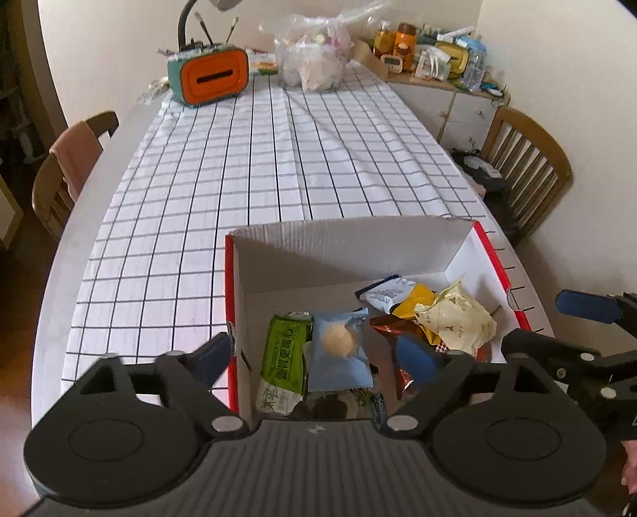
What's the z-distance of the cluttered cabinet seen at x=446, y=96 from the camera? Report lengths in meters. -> Close to 0.884 m.
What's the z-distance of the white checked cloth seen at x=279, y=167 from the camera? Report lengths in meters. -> Close to 0.515 m.
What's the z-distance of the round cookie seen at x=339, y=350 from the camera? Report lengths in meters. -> Close to 0.276 m.
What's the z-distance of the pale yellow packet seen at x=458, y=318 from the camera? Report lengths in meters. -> Close to 0.225 m.
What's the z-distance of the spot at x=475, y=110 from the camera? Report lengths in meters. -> Close to 0.940 m.
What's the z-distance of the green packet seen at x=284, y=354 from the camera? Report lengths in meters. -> Close to 0.297 m.
